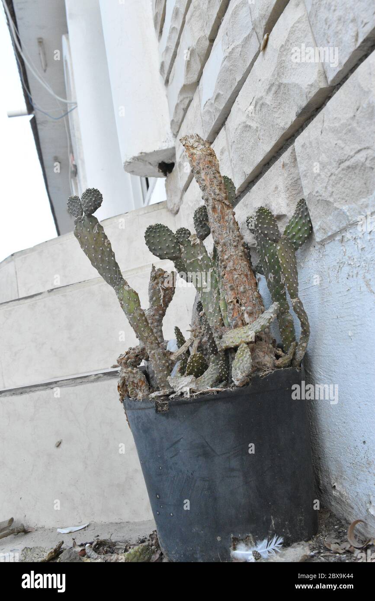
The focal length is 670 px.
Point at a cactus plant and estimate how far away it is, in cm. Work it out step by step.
Position in the image: (217, 288)
Opposite edges: (183, 139), (220, 386)
Size in pixels = sqrt((220 - 183)^2 + (386 - 139)^2) = 250 px
Real size ≈ 39.0 cm
Distance from the camera = focal length * real size / size in pixels = 670 * 39.0 / 250 = 104.5 cm
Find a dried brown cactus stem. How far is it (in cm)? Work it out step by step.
Position in the image: (225, 234)
Opposite edges: (197, 136), (251, 320)
Size in pixels = sqrt((251 - 197)^2 + (320 - 136)^2) = 192 px
Real size ≈ 29.6 cm
Distance from the camera = focal length * real size / size in pixels = 670 * 29.6 / 192 = 103.3 cm
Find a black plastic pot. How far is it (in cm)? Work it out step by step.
Position in the image: (226, 468)
Opposite edges: (151, 502), (308, 431)
Size in pixels = sqrt((308 - 151)^2 + (502 - 431)^2) = 172 px
Real size ≈ 24.2 cm
Distance from the camera = focal length * real size / size in pixels = 670 * 24.2 / 172 = 94.3 cm
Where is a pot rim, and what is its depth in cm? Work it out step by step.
Position in the image: (220, 394)
Opposite edges: (126, 408), (302, 376)
Size in pixels = sqrt((302 - 126)^2 + (408 - 376)^2) = 179 px
Real size ≈ 25.4 cm
Distance from the camera = focal length * real size / size in pixels = 670 * 25.4 / 179 = 95.1 cm
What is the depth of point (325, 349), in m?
1.018
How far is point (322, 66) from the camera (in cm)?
93.4
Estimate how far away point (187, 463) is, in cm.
94.9
